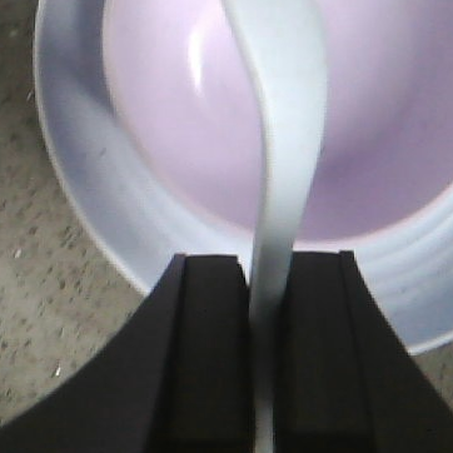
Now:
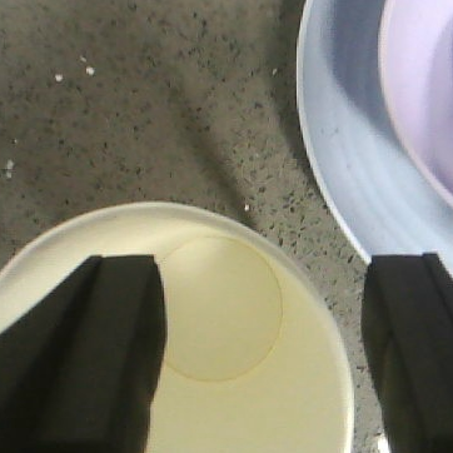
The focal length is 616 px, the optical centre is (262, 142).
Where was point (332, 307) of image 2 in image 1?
hidden
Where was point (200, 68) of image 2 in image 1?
out of view
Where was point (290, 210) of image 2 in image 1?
[70, 247]
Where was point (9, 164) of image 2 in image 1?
out of view
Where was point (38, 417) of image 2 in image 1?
on the gripper
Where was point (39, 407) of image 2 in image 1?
on the gripper
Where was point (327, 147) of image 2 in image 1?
[91, 172]
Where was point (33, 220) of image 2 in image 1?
out of view
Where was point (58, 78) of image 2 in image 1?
out of view
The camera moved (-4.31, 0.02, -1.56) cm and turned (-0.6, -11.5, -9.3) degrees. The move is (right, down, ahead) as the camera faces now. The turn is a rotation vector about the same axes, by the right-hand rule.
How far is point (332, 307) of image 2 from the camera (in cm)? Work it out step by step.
Match in image 1: hidden, so can't triangulate
Estimated depth ≈ 26.1 cm
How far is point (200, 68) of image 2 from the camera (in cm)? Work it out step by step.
Match in image 1: out of view, so can't triangulate
Estimated depth ≈ 27.7 cm
